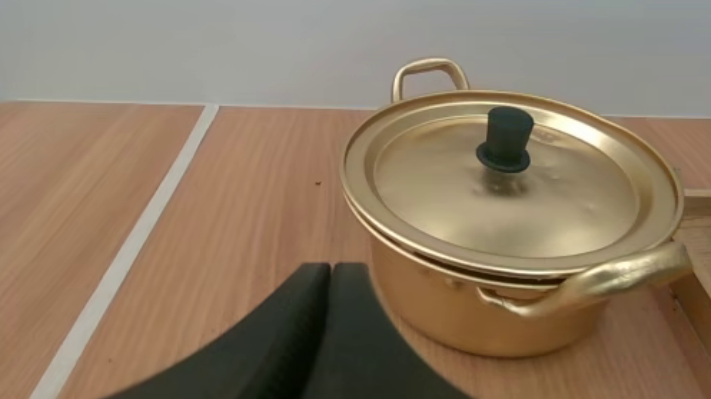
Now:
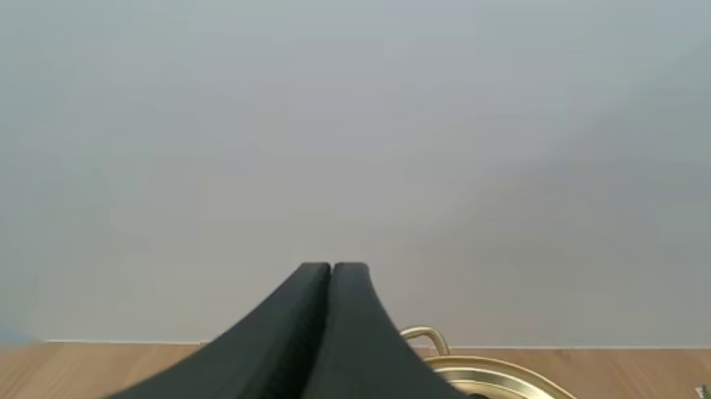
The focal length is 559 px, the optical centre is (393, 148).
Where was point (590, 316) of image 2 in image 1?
[626, 78]
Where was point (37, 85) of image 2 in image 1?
out of view
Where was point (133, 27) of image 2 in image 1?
out of view
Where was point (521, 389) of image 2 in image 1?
[558, 124]
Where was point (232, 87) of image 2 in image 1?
out of view
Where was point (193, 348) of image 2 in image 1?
[176, 108]
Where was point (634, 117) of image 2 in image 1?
out of view
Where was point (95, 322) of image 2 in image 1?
[61, 80]
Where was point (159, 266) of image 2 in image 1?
[126, 10]
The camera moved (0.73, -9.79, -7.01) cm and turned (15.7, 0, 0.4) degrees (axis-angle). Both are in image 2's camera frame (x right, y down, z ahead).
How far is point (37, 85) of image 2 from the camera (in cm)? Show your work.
Same point in image 1: out of view, so can't triangulate
Estimated depth ≈ 47.5 cm
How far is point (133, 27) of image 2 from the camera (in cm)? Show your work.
Same point in image 1: out of view, so can't triangulate
Estimated depth ≈ 46.3 cm
